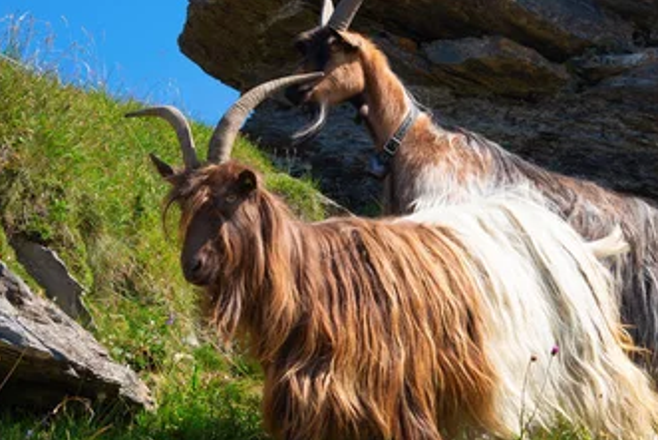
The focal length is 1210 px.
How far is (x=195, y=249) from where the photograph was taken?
5266mm

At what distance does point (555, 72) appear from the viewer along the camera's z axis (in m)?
9.29

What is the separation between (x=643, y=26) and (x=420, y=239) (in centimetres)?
423

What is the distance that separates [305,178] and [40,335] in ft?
14.8

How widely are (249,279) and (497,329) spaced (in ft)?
4.11

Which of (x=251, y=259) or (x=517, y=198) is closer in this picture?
(x=251, y=259)

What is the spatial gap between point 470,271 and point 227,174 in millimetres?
1292

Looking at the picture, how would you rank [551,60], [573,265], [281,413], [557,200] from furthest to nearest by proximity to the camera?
[551,60] > [557,200] > [573,265] > [281,413]

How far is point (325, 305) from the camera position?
5377 mm

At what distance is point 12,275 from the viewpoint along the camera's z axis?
18.1 feet

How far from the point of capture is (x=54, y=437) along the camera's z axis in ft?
17.5

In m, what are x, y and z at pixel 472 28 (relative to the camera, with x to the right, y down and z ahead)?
(1.14, -1.52, 9.62)

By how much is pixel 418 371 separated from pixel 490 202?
5.13 feet

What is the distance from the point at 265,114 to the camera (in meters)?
11.2

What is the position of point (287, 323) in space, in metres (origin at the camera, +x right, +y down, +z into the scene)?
(-0.18, 0.45, 5.33)

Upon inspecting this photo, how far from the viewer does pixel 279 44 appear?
10.7 m

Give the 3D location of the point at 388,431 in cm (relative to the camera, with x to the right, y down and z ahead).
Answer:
(26, 91, 525)

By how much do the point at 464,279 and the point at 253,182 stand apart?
1.14 metres

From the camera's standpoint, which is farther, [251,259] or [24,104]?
[24,104]

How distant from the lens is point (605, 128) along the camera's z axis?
9.42 m

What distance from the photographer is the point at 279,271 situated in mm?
5332

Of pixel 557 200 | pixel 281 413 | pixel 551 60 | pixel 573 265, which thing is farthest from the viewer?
pixel 551 60

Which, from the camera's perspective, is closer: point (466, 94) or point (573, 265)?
point (573, 265)
